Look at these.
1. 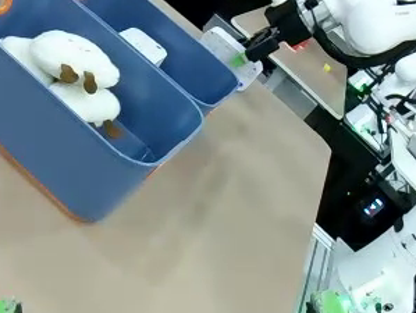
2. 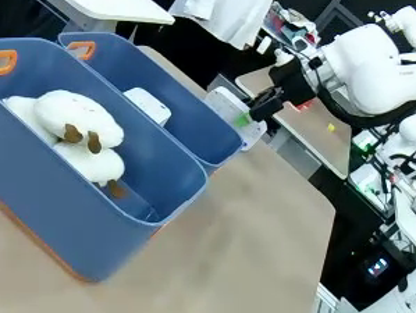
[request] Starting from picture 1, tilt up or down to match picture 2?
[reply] up
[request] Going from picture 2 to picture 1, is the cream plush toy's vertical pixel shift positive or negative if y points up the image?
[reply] positive
